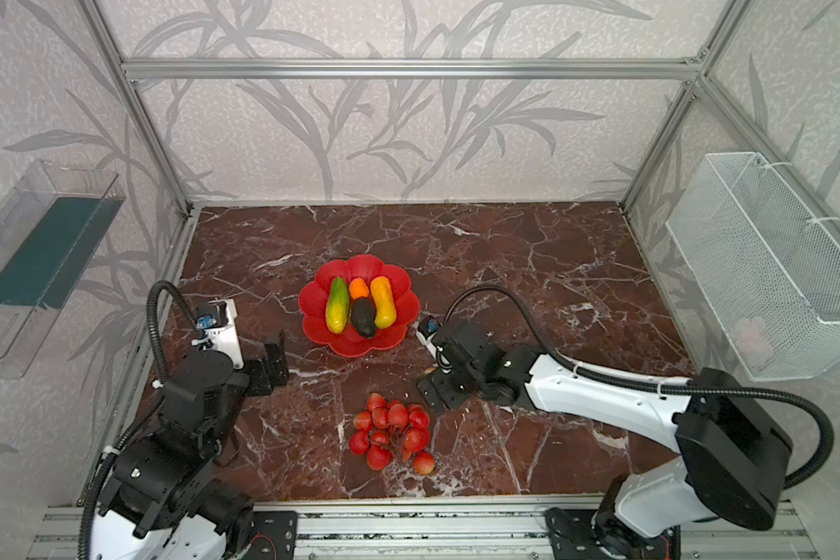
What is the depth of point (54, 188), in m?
0.80
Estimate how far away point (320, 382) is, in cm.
93.0
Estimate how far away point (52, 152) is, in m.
0.80
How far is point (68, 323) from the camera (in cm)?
83.8
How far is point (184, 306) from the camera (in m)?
0.56
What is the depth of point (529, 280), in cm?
108.7
